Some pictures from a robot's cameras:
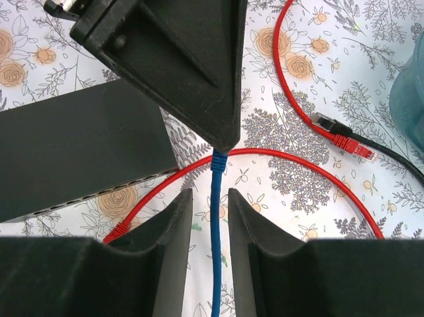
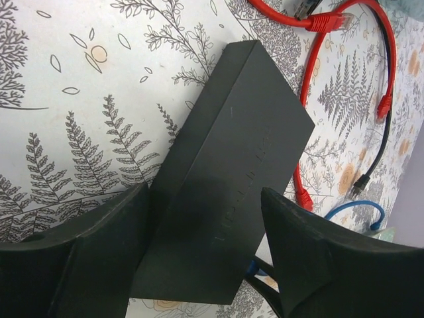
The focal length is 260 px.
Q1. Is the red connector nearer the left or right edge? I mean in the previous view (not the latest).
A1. Right.

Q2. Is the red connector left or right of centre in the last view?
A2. Right.

